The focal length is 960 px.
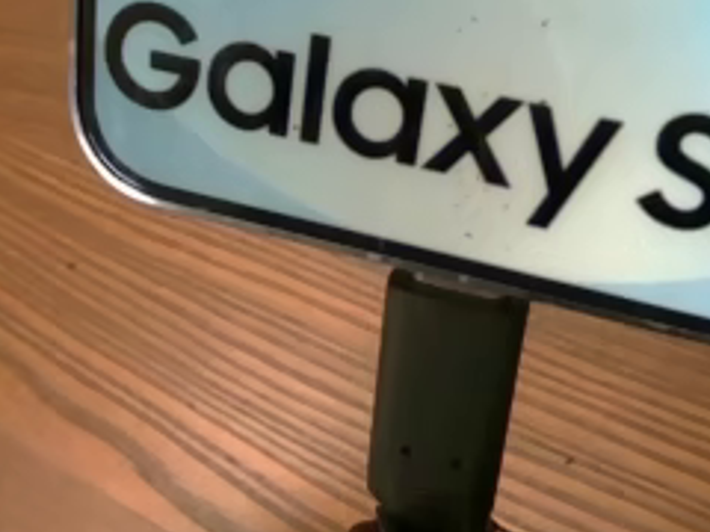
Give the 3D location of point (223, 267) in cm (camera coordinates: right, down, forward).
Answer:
(-5.5, 0.0, 41.3)

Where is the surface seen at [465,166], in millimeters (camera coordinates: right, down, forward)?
(8, -7, 71)

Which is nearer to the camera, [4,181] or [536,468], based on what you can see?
[536,468]

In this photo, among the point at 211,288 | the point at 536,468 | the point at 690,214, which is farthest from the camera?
the point at 211,288

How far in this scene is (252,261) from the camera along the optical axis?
15.90 inches

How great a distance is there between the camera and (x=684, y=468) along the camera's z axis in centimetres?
30.8

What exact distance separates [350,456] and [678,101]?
33.1 cm

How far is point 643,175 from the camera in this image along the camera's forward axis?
67mm

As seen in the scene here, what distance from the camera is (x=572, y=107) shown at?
67 mm

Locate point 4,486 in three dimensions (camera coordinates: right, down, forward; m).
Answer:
(-0.179, 0.113, 0.515)

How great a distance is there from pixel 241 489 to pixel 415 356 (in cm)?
35.1

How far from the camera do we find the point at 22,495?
0.506 metres

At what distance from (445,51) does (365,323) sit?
0.307 meters

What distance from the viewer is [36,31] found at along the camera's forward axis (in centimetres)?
46.9

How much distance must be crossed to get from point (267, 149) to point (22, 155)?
1.443ft

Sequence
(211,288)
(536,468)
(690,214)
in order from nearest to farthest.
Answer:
(690,214) < (536,468) < (211,288)

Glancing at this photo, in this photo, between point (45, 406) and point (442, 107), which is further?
point (45, 406)

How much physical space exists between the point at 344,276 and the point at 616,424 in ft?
0.389

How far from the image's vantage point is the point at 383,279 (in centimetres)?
36.7

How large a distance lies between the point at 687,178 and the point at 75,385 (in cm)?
44.2

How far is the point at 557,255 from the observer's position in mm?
71

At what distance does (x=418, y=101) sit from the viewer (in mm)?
70
